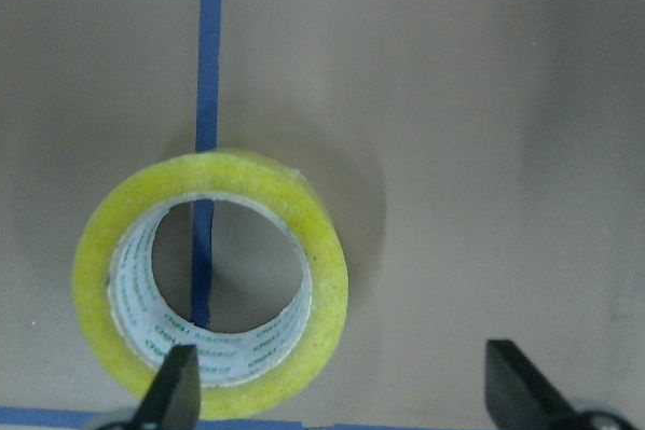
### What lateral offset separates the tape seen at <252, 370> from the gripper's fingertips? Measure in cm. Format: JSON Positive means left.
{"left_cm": 3.2}

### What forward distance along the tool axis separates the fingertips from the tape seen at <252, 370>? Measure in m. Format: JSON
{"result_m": 0.046}

